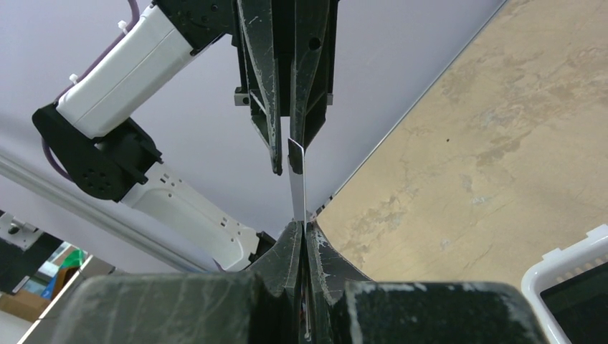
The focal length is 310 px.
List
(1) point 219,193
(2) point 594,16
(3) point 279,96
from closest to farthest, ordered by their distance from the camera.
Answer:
1. (3) point 279,96
2. (2) point 594,16
3. (1) point 219,193

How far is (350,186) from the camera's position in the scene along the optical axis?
27.25 inches

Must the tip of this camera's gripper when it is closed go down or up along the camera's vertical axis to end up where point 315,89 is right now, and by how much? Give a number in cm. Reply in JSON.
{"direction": "up", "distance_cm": 8.7}

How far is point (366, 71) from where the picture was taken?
71.7 centimetres

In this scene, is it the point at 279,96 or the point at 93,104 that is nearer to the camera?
the point at 279,96

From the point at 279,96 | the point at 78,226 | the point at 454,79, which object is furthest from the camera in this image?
the point at 78,226

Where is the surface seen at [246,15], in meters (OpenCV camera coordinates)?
(-0.039, -0.100, 0.192)

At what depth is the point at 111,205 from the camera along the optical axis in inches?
28.60

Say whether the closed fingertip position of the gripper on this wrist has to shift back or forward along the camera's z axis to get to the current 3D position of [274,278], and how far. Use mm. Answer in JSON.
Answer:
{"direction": "back", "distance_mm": 70}

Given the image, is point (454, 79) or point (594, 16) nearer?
point (594, 16)

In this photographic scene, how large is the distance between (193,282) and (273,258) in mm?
62

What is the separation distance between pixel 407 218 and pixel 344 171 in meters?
0.334

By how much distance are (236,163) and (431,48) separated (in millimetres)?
531

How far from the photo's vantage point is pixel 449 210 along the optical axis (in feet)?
1.375

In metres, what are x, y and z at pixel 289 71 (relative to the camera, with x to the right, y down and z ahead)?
(-0.013, -0.068, 0.201)

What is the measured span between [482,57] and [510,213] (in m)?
0.364

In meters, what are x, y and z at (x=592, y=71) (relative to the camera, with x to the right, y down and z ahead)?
(0.339, -0.126, 0.369)

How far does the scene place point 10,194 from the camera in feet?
2.864

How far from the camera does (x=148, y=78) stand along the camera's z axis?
0.322 meters

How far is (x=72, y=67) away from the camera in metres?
0.627

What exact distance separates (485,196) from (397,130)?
1.035 feet

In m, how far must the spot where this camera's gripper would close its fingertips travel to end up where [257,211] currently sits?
0.669

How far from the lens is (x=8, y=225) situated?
972mm

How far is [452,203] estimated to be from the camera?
42.3 centimetres

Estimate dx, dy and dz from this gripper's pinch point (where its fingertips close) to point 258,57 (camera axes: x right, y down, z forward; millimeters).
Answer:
(-30, -100, 45)

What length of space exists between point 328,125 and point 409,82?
22.0 centimetres

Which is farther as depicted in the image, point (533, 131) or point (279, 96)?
point (533, 131)
